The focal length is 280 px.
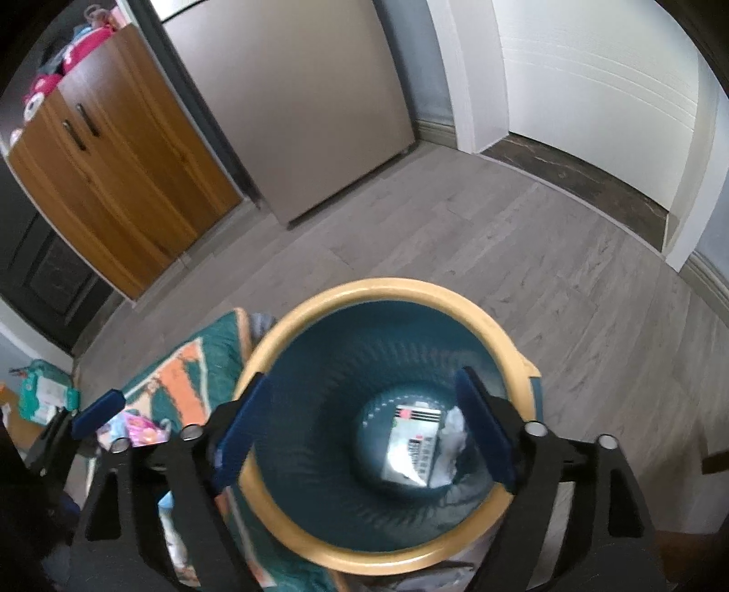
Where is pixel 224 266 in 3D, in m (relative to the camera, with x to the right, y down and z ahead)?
(-0.466, -0.116, 0.846)

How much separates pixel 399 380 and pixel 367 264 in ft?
1.049

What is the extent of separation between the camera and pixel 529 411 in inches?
6.40

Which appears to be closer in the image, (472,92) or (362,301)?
(362,301)

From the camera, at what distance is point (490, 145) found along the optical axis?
2.682 feet

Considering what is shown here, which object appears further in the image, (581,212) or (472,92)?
(472,92)

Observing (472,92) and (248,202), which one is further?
(248,202)

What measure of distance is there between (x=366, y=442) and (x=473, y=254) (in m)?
0.441

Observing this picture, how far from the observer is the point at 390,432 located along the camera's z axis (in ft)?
1.343

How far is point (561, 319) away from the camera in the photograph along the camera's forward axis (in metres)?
0.440

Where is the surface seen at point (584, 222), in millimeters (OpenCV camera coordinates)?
(559, -199, 532)

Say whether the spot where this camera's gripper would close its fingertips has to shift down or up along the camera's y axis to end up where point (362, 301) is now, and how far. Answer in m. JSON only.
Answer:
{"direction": "up", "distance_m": 0.036}

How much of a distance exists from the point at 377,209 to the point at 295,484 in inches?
27.39

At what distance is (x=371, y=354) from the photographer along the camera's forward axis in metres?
0.343

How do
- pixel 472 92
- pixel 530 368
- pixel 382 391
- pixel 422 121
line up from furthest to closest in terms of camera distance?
pixel 422 121
pixel 472 92
pixel 382 391
pixel 530 368

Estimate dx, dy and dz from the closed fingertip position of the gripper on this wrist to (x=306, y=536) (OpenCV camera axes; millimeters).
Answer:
(-47, 147, 29)

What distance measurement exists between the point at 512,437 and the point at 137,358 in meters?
1.124

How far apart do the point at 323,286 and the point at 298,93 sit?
0.520m

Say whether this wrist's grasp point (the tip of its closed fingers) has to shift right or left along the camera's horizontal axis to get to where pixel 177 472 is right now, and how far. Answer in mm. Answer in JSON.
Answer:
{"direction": "left", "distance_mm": 48}

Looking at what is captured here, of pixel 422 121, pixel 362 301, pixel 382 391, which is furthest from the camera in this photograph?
pixel 422 121

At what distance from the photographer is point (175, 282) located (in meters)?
0.894

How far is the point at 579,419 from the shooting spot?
0.335 meters

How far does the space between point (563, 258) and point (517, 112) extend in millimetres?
665

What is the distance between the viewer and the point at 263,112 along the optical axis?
0.554m

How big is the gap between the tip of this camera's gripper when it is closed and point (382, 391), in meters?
0.329

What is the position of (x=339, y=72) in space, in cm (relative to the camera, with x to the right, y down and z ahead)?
(-7.2, -63.2, 58.4)

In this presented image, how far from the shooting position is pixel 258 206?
3.145ft
